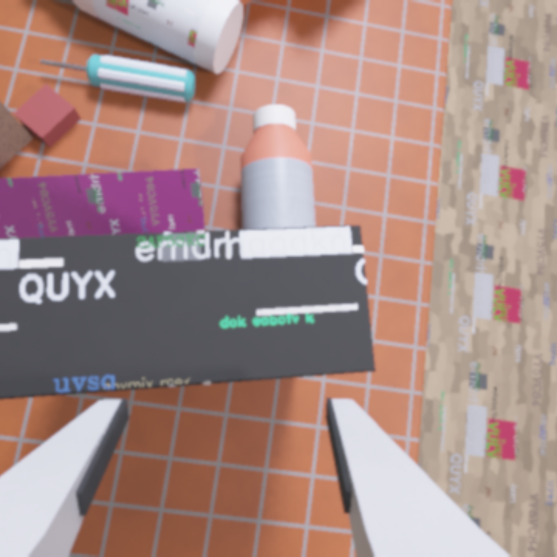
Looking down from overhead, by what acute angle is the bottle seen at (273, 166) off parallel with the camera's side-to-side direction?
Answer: 87 degrees.
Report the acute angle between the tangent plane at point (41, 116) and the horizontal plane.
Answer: 0 degrees.
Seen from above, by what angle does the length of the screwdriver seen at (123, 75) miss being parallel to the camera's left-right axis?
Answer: 7 degrees.
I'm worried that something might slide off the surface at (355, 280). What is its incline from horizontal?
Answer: 0 degrees.
